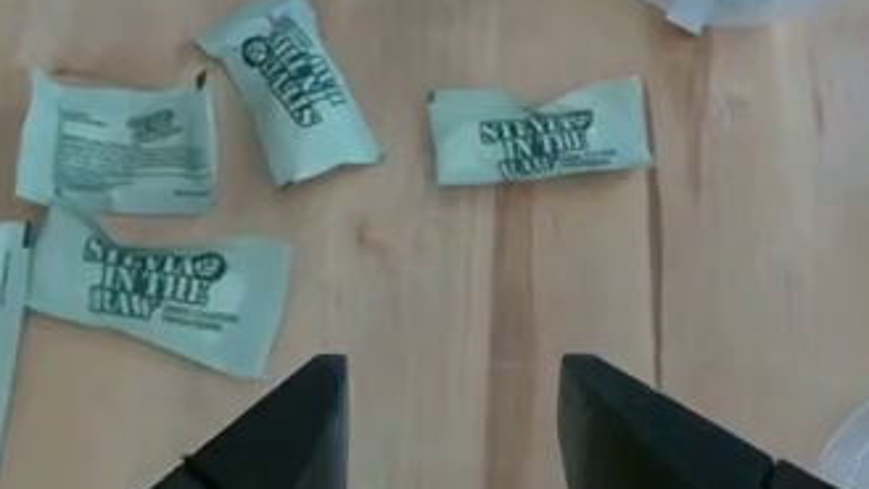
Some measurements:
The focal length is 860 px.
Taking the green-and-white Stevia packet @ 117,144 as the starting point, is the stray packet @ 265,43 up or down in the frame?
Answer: up
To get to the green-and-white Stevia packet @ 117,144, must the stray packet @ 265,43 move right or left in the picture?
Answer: left
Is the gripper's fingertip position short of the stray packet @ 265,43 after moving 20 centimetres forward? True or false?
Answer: false
